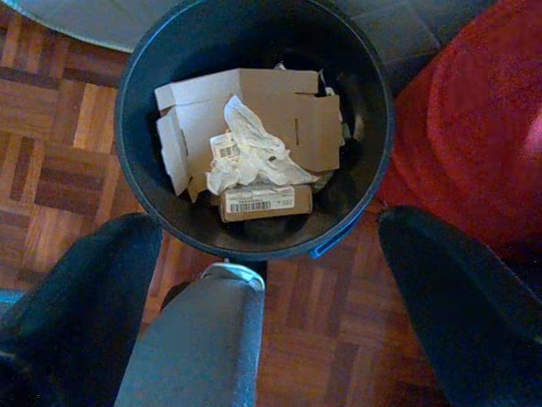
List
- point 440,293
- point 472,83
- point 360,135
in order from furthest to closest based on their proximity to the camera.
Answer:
1. point 360,135
2. point 472,83
3. point 440,293

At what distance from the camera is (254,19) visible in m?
0.404

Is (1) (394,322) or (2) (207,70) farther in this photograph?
(1) (394,322)

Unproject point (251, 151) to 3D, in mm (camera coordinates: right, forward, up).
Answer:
(-25, 436, 61)

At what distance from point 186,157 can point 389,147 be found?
0.245 m

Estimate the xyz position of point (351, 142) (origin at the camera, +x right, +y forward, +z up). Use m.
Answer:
(0.102, 0.433, 0.073)

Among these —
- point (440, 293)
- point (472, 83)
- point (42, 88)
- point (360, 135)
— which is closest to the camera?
point (440, 293)

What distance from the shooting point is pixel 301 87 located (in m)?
0.432

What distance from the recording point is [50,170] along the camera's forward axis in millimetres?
638

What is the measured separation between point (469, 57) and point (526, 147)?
0.083 m

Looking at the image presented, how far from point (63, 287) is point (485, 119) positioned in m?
0.314

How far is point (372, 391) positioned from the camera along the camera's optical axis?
0.644 m

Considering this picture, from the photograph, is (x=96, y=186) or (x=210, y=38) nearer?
(x=210, y=38)

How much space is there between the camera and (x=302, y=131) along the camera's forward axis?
1.431ft

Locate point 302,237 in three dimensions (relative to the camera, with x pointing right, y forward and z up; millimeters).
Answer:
(35, 370, -41)

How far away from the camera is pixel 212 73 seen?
0.452 meters

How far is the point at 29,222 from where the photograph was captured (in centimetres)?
64.0

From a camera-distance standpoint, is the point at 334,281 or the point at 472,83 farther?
the point at 334,281

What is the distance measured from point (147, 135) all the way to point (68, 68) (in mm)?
364

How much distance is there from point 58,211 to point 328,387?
0.606 meters

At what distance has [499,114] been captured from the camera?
0.265m

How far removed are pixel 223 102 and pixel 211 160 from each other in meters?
0.075

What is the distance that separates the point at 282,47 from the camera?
43.6 centimetres
